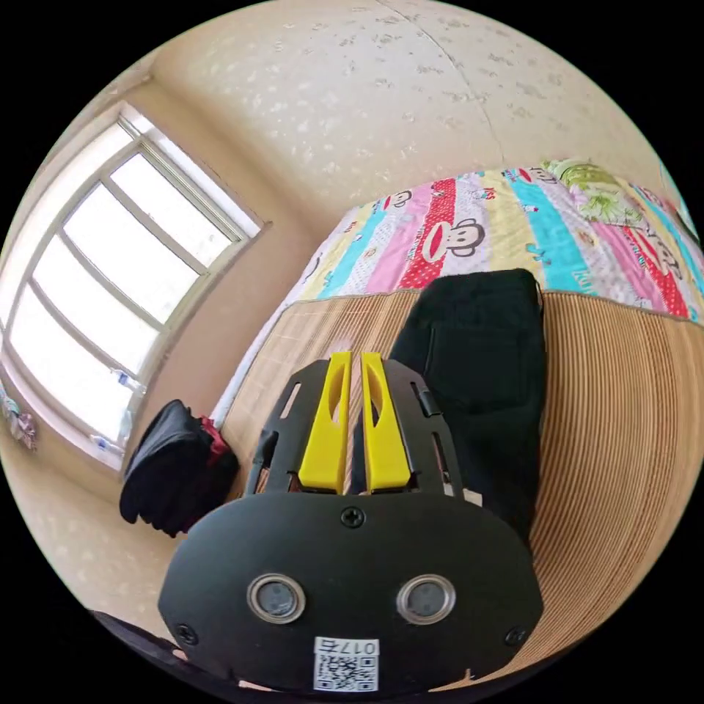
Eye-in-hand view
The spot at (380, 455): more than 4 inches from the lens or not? no
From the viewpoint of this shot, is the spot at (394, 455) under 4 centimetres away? no
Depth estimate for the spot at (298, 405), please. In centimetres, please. 8.3 centimetres
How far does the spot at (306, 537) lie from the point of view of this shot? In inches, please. 1.5 inches
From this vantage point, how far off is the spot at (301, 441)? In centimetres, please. 7.0 centimetres
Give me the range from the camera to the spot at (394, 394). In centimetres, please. 8.9 centimetres
